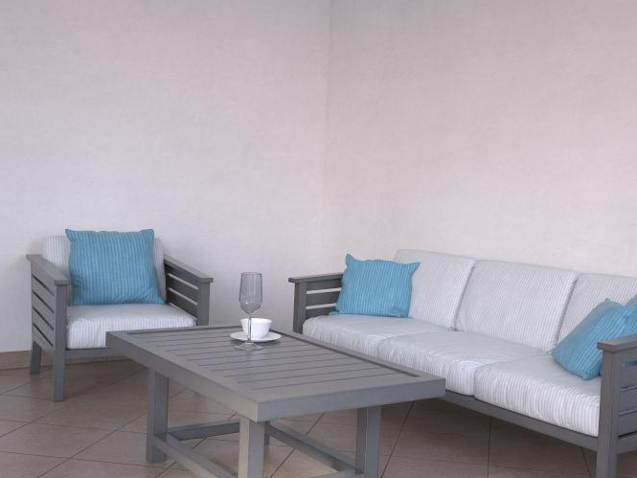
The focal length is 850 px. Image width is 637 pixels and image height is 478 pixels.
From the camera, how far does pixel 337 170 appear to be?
18.9 feet

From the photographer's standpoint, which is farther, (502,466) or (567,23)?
(567,23)

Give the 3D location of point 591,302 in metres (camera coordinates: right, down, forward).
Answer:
(1.19, 0.28, 3.65)

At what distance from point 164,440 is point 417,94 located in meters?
2.70

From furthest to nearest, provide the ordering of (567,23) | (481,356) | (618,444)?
(567,23) → (481,356) → (618,444)

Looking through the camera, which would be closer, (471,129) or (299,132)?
(471,129)

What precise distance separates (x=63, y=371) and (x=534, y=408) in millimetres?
2293

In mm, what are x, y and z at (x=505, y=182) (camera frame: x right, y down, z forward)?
(987, -299, 4437)

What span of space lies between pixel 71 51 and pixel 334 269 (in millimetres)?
2164

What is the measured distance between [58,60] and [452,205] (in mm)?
2376

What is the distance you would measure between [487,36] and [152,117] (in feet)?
6.75

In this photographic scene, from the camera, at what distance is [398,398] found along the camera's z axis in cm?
270

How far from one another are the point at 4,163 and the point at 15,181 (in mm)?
116

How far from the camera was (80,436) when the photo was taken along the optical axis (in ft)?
12.0

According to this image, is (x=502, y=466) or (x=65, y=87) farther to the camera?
(x=65, y=87)

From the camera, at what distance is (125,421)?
12.7ft

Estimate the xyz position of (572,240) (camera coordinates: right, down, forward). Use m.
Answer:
(1.23, 0.01, 4.06)

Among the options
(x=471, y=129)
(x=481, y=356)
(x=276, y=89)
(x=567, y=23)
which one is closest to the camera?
(x=481, y=356)

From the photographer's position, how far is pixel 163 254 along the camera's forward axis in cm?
532

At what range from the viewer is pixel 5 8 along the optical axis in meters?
4.72

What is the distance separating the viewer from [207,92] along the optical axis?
540 centimetres

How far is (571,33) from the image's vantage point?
4064 mm

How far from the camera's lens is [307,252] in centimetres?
588
